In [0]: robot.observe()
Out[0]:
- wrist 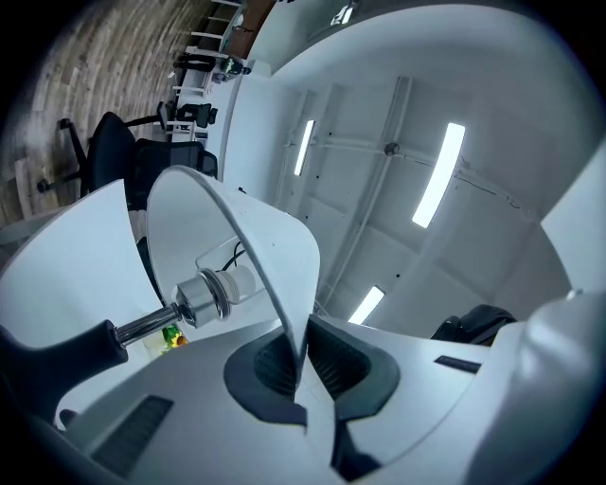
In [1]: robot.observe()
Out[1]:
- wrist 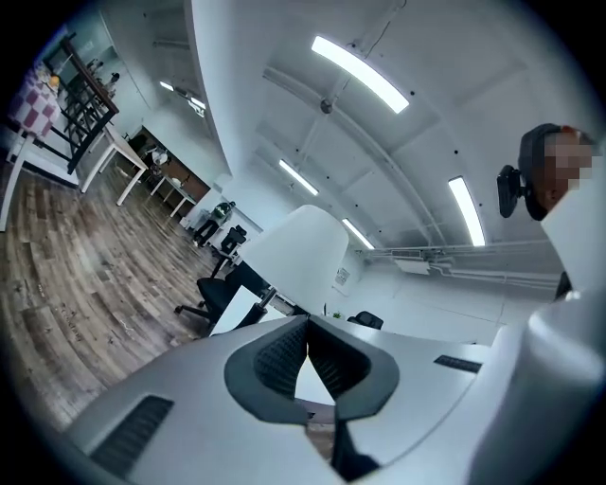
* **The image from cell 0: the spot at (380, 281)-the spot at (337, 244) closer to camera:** the spot at (380, 281)
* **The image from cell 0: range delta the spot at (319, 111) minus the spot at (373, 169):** 37 centimeters
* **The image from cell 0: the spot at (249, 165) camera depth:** 317 centimeters
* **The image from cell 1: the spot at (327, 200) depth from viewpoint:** 371 centimeters
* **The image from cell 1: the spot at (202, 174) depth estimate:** 328 centimeters
